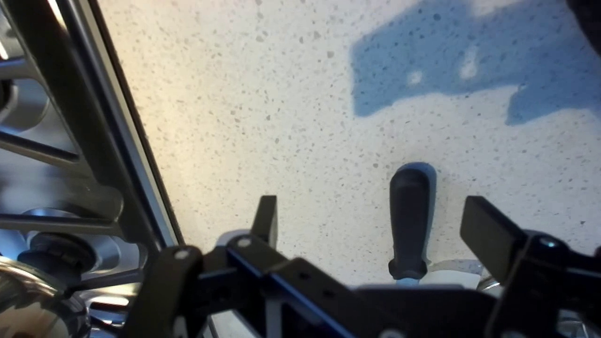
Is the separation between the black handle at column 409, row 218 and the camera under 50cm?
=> yes
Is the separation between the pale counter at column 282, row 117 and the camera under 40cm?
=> yes
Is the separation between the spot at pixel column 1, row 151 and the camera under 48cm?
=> yes
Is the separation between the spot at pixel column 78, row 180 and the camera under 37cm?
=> yes
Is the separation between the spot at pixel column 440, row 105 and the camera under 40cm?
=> yes
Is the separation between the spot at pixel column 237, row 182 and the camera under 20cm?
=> no
